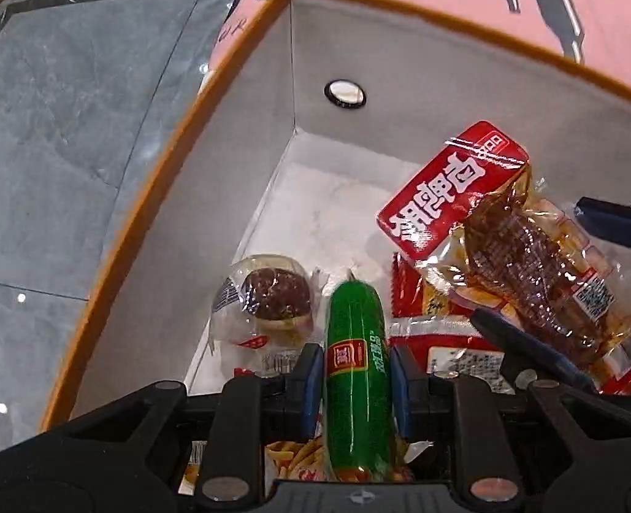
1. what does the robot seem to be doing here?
picking up a packaged snack
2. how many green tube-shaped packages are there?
there's just one.
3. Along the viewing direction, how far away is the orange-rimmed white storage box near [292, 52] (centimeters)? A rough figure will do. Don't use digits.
twenty-one centimetres
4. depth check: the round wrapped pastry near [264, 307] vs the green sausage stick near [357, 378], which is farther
the round wrapped pastry
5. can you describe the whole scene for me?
a dark gripper is reaching into a pale box with an orange-brown rim, with its jaws on either side of a green tube-shaped package. other wrapped food items lie around it, including a round brown-topped one on the left and red and clear packets on the right. a grey tiled floor shows outside the box.
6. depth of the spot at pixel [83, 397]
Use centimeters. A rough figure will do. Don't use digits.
twelve centimetres
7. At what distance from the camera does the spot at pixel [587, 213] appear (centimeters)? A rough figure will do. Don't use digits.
fifteen centimetres
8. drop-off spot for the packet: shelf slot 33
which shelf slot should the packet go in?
slot 33
